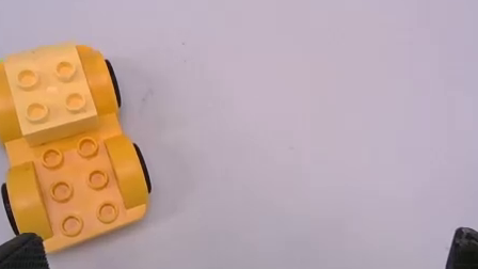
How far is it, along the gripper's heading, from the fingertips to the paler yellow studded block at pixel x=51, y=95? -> Roughly 3.7 in.
